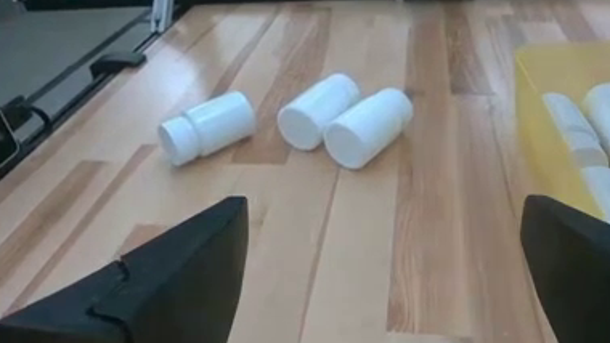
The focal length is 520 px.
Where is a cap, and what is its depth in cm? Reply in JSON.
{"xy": [180, 140], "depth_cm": 39.5}
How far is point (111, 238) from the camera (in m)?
0.347
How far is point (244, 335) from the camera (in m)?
0.275
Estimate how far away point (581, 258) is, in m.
0.083
